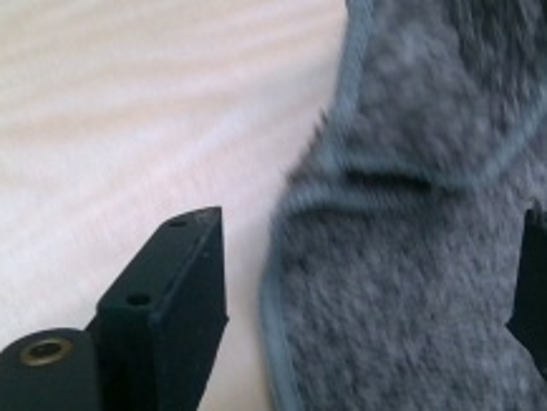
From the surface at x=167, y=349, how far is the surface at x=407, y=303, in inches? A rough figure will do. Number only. 3
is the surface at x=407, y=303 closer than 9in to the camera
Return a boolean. true
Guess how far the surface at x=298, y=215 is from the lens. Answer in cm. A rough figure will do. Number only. 15
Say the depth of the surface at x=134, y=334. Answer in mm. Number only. 70
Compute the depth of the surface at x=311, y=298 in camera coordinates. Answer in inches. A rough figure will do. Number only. 5
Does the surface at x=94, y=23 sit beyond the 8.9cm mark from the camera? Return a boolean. true
